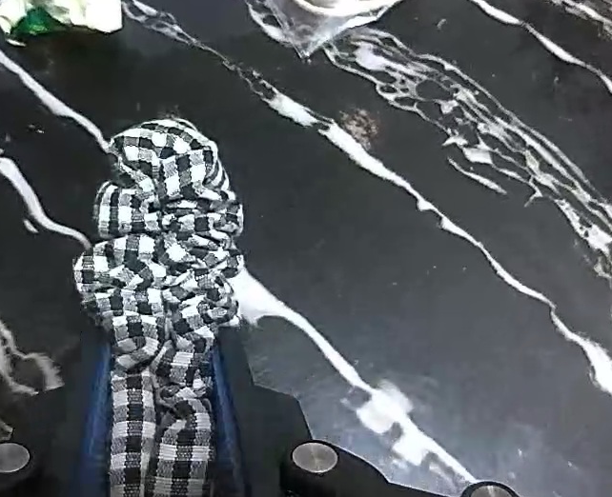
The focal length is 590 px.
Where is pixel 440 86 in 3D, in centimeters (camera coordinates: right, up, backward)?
(4.8, 5.4, -19.3)

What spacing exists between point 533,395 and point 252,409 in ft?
0.277

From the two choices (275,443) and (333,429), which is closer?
(275,443)

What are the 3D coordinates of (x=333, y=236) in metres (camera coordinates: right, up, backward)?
(0.008, 0.003, -0.163)

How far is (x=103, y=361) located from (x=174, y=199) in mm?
35

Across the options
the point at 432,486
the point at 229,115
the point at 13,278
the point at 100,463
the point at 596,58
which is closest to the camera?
the point at 100,463

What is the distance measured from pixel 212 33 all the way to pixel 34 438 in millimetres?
165

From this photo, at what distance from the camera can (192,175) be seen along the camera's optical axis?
4.58 inches

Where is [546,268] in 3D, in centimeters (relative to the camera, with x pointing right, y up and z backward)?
(7.0, -0.7, -16.0)

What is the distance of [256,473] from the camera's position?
80 millimetres

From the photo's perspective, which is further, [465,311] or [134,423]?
[465,311]

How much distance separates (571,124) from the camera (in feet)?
0.616

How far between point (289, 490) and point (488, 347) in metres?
0.085

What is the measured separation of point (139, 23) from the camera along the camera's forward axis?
0.206 meters

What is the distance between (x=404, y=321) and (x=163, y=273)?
6.8 cm

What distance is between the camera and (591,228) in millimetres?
167

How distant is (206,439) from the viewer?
0.102m

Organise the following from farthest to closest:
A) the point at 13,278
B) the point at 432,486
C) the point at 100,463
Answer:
the point at 13,278 → the point at 432,486 → the point at 100,463

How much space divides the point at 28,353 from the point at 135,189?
0.061 metres

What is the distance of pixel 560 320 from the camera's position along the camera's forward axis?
0.500 feet

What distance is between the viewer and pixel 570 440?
0.136 m

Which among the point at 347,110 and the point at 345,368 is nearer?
the point at 345,368

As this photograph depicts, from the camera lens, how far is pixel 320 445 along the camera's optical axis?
0.085 metres
